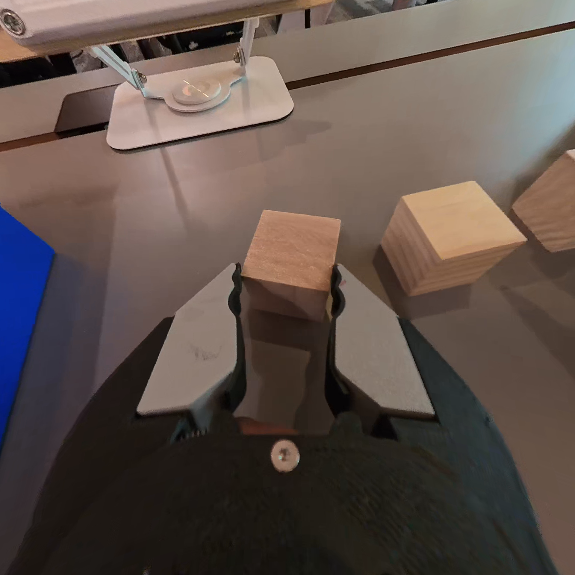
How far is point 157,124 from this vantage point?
291 millimetres

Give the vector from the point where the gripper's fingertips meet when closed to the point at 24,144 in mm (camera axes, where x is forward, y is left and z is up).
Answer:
(143, 323, 161)

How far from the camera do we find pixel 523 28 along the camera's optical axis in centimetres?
35.4

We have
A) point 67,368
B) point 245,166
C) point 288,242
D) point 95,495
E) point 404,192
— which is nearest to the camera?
point 95,495

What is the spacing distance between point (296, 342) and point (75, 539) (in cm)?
13.4

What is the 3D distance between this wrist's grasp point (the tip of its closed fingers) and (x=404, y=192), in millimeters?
150

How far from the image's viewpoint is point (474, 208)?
0.484 ft

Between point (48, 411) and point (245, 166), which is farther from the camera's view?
point (245, 166)

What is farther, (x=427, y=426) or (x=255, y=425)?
(x=255, y=425)

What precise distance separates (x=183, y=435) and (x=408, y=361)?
0.067 meters

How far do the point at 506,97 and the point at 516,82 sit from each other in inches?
1.51

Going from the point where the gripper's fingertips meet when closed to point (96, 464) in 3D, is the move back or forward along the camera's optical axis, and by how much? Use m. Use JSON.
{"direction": "back", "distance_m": 0.101}

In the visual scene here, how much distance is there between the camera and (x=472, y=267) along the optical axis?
15.3 centimetres

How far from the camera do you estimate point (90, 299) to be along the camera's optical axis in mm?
192

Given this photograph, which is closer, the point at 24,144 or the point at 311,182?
the point at 311,182

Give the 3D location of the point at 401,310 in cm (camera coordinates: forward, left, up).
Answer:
(17.3, -8.1, -1.6)

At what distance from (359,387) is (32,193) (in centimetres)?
36.6

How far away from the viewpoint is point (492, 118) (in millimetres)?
264

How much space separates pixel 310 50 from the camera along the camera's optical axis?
14.31 inches

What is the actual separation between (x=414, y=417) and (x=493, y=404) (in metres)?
0.127

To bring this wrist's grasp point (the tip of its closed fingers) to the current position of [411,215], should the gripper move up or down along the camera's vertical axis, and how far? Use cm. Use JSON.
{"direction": "up", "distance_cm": 3.1}

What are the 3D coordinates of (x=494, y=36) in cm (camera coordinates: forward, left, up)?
(34.8, -29.9, 36.3)

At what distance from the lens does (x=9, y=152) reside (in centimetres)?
29.0

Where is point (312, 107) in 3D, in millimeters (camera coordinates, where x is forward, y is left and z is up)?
(296, -31, 220)

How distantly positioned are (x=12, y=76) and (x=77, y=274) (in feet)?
6.223

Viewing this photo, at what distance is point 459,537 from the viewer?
40 mm

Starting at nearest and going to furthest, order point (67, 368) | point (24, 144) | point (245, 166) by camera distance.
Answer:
point (67, 368), point (245, 166), point (24, 144)
